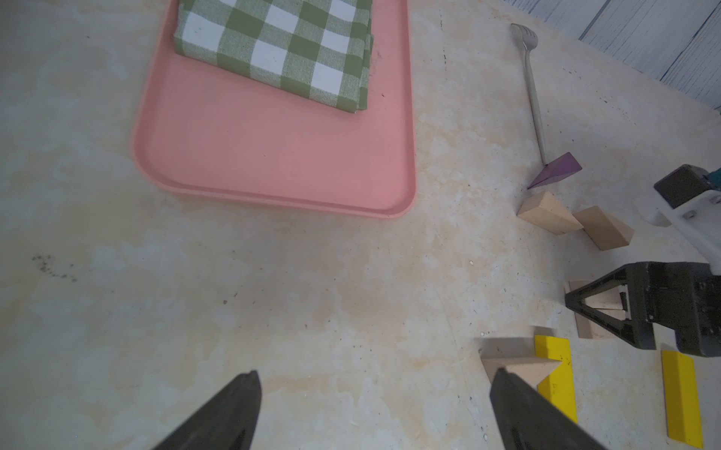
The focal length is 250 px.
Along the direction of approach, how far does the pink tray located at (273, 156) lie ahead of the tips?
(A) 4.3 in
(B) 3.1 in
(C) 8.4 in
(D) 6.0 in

D

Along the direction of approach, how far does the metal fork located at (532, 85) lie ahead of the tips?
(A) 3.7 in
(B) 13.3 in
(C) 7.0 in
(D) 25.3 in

B

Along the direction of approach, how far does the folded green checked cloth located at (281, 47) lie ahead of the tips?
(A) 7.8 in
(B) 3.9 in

A

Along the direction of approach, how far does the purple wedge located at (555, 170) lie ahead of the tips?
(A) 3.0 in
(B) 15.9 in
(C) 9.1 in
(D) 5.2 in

C

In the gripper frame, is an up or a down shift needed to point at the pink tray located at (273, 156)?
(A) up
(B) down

A

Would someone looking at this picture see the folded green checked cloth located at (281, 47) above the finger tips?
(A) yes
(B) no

A

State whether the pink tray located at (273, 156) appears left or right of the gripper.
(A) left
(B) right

A

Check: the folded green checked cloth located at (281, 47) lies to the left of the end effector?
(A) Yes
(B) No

A

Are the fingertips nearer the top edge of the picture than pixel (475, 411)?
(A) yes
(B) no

A

